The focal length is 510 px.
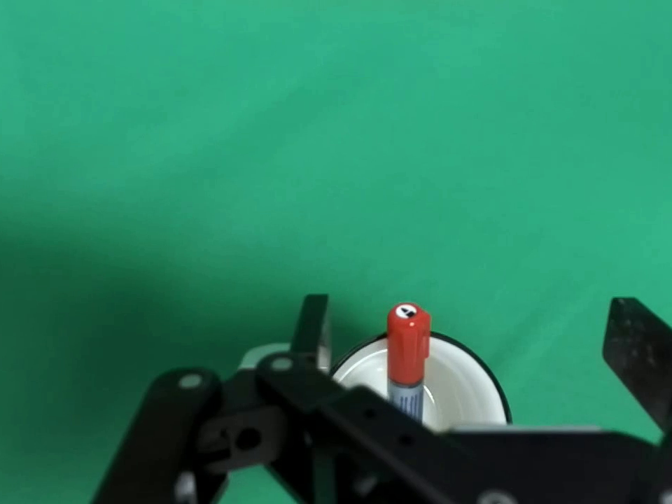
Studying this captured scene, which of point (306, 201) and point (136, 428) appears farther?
point (306, 201)

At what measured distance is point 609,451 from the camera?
8.7cm

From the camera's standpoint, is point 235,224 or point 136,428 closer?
point 136,428

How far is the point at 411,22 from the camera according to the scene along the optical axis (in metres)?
0.384

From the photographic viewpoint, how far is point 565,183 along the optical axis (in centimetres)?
36.3

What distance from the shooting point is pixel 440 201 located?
350 mm

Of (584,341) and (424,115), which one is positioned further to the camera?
(424,115)

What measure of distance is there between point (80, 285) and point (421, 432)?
282 mm

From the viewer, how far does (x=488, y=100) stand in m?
0.374

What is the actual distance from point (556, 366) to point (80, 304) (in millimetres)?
298

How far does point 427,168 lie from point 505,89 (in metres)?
0.093

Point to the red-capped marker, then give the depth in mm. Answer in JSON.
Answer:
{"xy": [409, 350], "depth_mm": 225}

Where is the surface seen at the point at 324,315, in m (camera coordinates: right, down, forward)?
(-0.003, 0.017, 0.142)

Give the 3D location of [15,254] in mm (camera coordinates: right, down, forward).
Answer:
(-186, 1, 316)

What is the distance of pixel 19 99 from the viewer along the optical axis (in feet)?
1.116

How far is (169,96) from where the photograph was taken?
0.350 meters

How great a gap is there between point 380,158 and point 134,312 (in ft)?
0.605

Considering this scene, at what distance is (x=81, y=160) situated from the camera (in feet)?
1.095
